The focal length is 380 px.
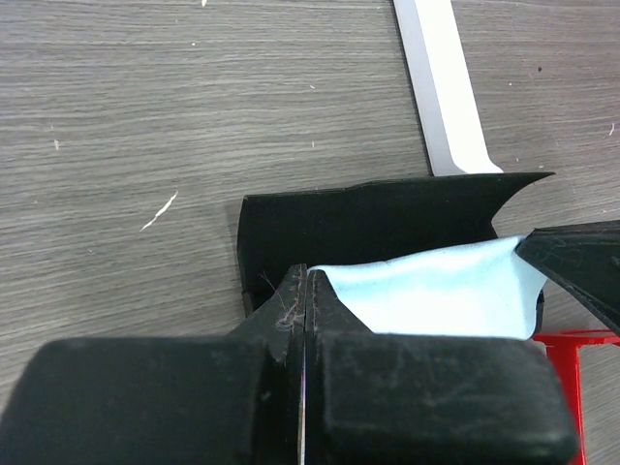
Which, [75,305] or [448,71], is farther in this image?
[448,71]

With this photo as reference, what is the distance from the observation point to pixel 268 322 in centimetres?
9.0

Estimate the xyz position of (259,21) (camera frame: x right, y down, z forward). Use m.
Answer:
(-0.029, -0.124, 0.219)

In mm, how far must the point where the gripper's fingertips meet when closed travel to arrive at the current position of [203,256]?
64

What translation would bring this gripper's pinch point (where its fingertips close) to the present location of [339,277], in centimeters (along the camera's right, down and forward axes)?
(1.5, 0.1, 0.8)

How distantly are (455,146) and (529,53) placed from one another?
0.442ft

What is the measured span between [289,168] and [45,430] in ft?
0.616

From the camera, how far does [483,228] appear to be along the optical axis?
0.229 meters

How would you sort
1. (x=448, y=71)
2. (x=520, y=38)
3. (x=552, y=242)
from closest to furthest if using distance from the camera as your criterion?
(x=552, y=242) < (x=448, y=71) < (x=520, y=38)

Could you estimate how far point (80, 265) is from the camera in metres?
0.171

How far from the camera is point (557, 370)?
0.707 feet

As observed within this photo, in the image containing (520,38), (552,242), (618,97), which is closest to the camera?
(552,242)

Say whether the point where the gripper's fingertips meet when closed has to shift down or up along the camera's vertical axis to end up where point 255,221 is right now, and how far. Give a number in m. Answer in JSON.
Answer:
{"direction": "up", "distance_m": 0.023}

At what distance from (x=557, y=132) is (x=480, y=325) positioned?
0.185 meters

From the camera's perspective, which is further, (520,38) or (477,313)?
(520,38)

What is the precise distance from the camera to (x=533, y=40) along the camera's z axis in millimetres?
288

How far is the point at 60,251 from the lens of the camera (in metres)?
0.169

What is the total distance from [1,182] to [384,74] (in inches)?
8.41

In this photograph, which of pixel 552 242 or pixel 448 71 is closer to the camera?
pixel 552 242

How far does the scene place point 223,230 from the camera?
193 millimetres

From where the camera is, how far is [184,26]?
20.5cm

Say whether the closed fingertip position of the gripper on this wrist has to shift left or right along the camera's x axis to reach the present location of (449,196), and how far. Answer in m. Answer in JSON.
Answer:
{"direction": "right", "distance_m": 0.071}

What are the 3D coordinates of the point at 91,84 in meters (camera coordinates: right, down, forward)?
(-0.108, -0.074, 0.185)

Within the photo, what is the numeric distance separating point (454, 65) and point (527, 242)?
122 mm

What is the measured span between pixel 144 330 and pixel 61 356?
156 millimetres

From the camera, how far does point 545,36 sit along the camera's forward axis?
11.54 inches

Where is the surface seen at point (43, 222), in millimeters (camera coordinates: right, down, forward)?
(-121, -5, 169)
